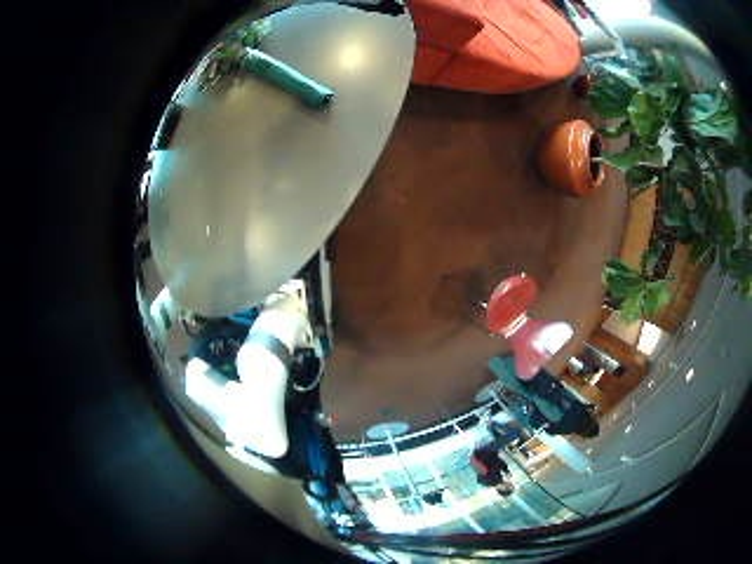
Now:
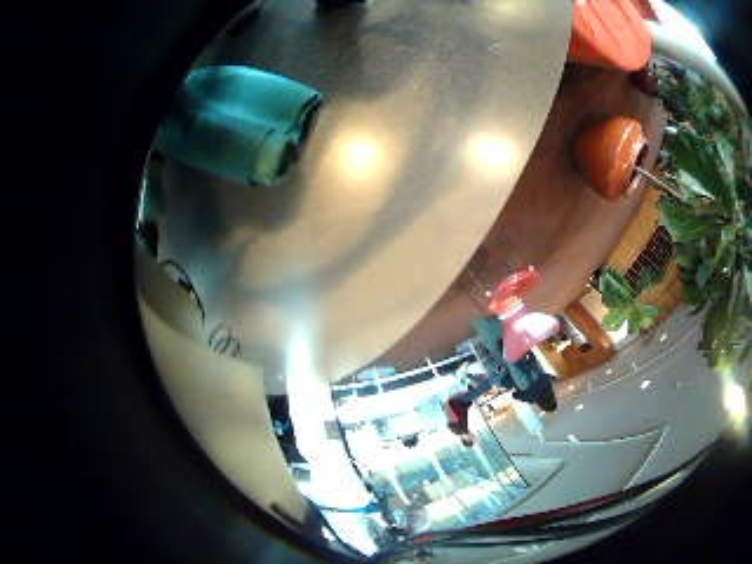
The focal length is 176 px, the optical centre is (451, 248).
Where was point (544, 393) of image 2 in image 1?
[581, 421]
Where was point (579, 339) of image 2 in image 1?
[611, 365]
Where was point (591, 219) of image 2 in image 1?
[581, 232]
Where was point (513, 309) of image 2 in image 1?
[517, 324]
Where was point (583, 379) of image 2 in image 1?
[626, 401]
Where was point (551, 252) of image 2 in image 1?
[551, 271]
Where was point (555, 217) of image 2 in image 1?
[542, 234]
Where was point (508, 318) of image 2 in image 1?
[514, 335]
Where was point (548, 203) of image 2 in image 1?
[529, 220]
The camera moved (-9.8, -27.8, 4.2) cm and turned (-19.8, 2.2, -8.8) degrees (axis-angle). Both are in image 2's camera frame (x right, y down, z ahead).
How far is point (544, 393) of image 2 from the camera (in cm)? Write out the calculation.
In image 1: (581, 421)
Lens distortion: too large to triangulate
Depth ~ 153.2 cm
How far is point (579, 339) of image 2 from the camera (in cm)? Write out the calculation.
In image 1: (611, 365)
Lens distortion: too large to triangulate
Depth ~ 516.6 cm
